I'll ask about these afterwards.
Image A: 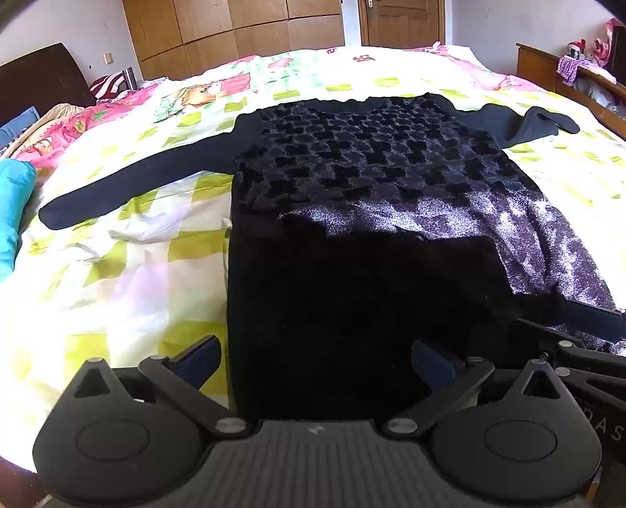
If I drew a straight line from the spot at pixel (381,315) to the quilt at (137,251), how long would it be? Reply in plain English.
Straight-line distance, the spot at pixel (381,315) to the quilt at (137,251): 21 cm.
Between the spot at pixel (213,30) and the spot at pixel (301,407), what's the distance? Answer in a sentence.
Going straight from the spot at pixel (213,30) to the spot at pixel (301,407) covers 248 cm.
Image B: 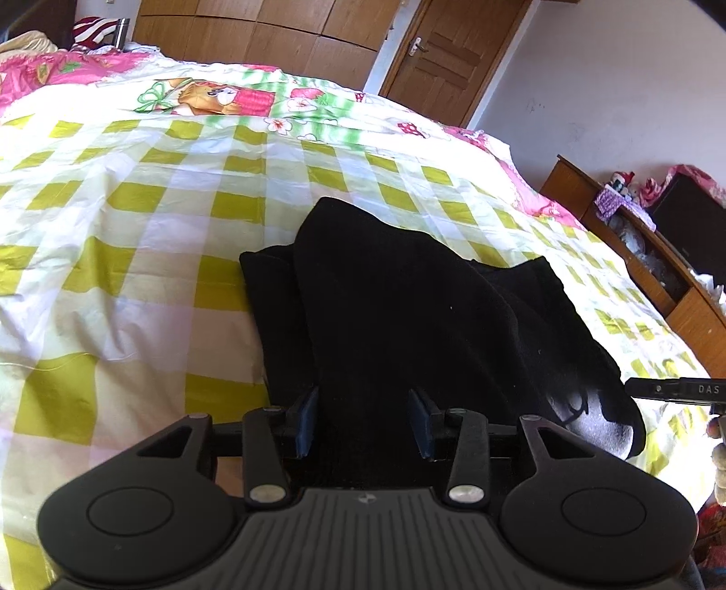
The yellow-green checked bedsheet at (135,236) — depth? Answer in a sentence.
The range from the camera to the yellow-green checked bedsheet at (135,236) is 23 cm.
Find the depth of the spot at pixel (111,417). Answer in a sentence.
In this image, the depth of the spot at pixel (111,417) is roughly 13 cm.
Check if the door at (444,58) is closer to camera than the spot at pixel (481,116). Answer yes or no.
yes
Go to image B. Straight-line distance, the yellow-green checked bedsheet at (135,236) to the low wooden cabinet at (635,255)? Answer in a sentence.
Measured point to point, the yellow-green checked bedsheet at (135,236) and the low wooden cabinet at (635,255) are 152 cm apart.
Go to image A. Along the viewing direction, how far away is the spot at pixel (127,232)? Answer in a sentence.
Relative to the camera, the spot at pixel (127,232) sits at a depth of 27 cm.
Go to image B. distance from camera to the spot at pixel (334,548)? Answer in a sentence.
The spot at pixel (334,548) appears at a camera distance of 5 cm.
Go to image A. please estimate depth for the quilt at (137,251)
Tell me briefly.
The depth of the quilt at (137,251) is 23 cm.
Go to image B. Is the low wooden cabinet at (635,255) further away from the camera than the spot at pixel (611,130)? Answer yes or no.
no
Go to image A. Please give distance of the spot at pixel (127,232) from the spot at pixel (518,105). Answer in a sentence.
The estimated distance from the spot at pixel (518,105) to the spot at pixel (127,232) is 77 cm.
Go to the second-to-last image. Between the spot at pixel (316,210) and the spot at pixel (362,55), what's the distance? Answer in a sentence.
Taking depth into account, the spot at pixel (316,210) and the spot at pixel (362,55) are 70 cm apart.
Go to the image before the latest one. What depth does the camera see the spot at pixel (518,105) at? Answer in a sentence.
The depth at the spot at pixel (518,105) is 46 cm.
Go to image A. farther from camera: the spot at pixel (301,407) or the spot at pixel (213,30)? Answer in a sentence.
Seen from the camera, of the spot at pixel (301,407) and the spot at pixel (213,30) the further one is the spot at pixel (213,30).
